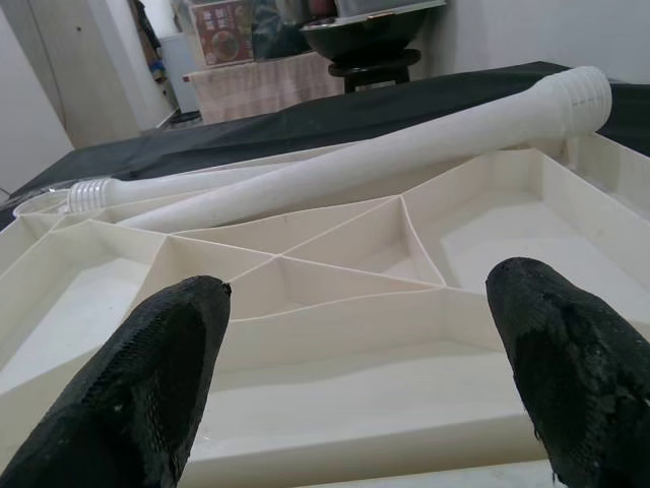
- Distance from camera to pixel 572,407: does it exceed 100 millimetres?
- No.
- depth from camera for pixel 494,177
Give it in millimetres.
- Roughly 324 millimetres.
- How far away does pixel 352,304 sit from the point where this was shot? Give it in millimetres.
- Roughly 206 millimetres.
